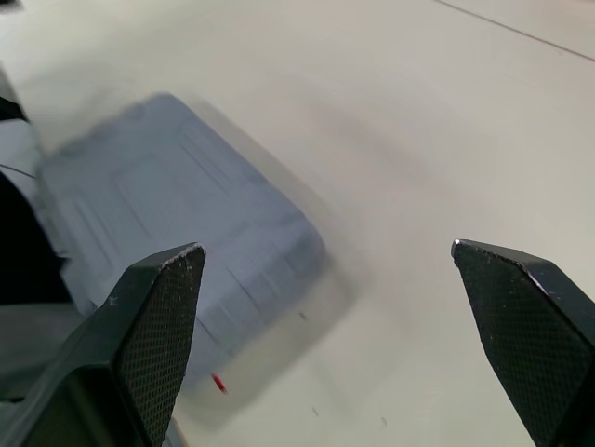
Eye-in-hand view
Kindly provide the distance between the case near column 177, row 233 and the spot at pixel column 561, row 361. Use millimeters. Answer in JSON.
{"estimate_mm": 195}
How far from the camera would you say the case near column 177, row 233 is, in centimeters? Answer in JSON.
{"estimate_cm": 22}
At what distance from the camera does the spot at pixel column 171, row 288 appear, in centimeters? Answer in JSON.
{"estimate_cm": 8}
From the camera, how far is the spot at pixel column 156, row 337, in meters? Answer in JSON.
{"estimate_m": 0.07}
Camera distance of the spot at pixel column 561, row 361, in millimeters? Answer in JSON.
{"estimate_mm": 61}
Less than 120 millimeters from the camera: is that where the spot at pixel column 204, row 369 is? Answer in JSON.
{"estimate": false}
